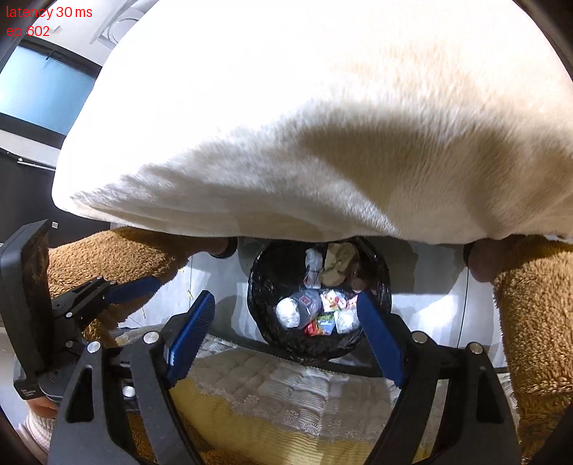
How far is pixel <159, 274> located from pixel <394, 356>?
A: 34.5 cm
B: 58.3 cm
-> A
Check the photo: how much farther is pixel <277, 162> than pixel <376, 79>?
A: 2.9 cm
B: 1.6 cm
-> A
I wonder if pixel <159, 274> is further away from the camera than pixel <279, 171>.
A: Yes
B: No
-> A
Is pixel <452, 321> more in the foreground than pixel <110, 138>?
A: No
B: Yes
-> A
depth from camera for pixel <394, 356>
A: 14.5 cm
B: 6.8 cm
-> B
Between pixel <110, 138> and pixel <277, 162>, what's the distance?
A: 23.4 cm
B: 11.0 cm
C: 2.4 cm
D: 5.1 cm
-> B
